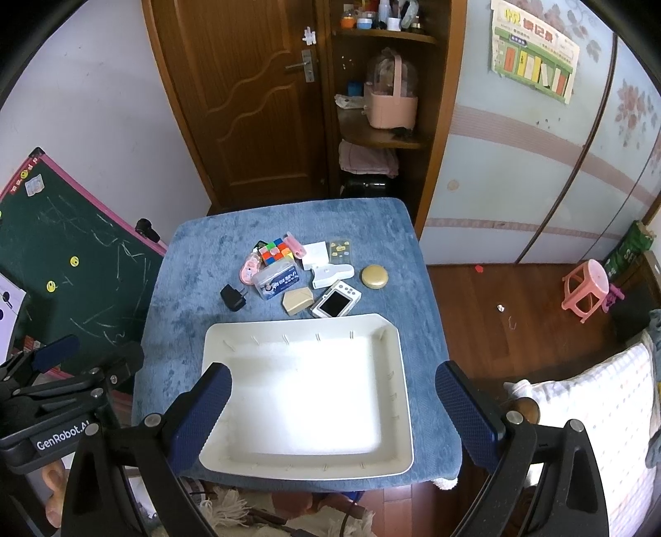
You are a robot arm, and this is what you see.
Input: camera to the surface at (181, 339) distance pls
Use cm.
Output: The camera is 46.7 cm from the surface at (181, 339).
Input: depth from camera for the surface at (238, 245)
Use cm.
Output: Depth: 58.5 cm.
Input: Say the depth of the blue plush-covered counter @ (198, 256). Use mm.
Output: The camera is 579 mm from the blue plush-covered counter @ (198, 256).
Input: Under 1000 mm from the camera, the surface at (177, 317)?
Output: Yes
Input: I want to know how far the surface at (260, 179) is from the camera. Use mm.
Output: Looks like 1468 mm.
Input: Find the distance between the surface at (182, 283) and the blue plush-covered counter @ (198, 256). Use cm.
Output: Looks like 8.1 cm.
